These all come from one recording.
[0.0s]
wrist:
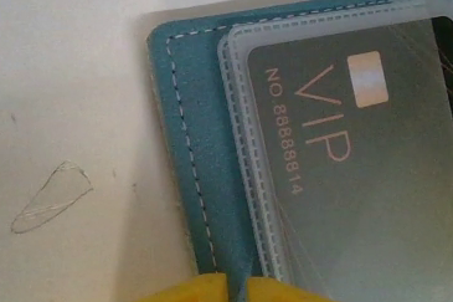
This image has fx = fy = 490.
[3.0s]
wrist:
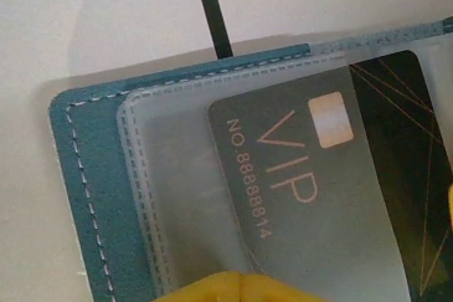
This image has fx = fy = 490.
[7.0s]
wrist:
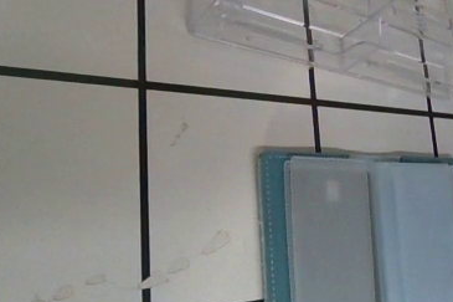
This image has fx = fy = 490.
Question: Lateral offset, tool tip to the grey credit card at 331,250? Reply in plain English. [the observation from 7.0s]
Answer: About 5 cm right.

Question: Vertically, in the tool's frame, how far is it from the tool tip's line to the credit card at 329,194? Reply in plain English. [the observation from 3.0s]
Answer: Target offset 1 cm up.

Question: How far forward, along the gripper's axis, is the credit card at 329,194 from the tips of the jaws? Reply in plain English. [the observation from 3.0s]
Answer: 2 cm ahead.

